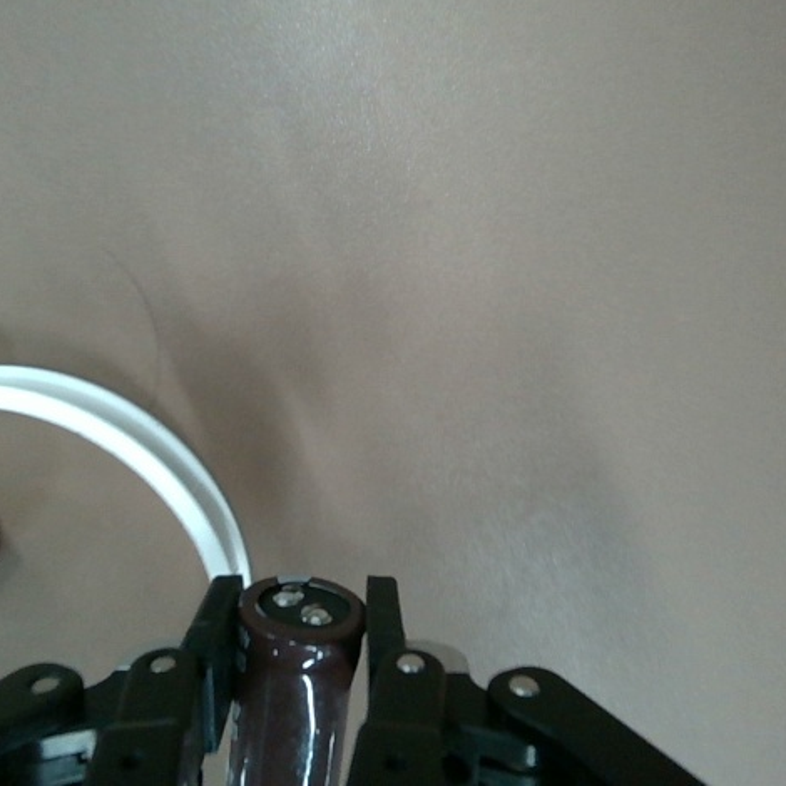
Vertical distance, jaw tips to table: 0.066 metres
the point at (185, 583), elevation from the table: 0.000 metres
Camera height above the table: 0.209 metres
